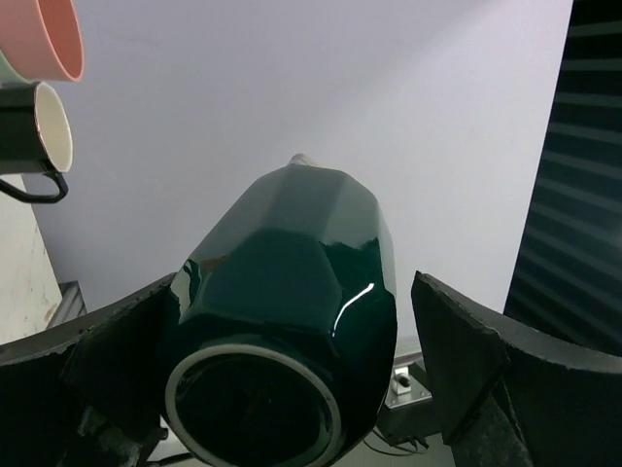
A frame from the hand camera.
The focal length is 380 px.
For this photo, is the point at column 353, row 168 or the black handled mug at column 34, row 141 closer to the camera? the black handled mug at column 34, row 141
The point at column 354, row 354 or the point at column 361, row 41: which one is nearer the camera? the point at column 354, row 354
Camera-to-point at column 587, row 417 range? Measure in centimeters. roughly 5.8cm
